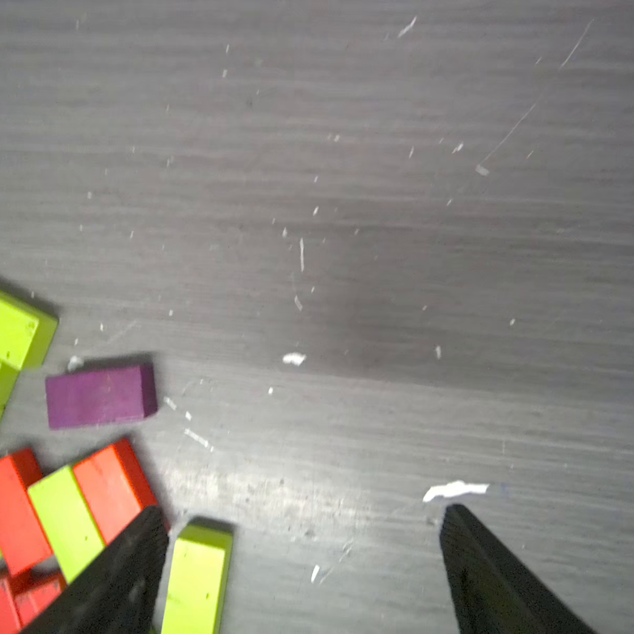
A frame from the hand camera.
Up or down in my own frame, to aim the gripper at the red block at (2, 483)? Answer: Down.
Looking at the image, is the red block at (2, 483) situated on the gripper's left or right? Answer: Left.
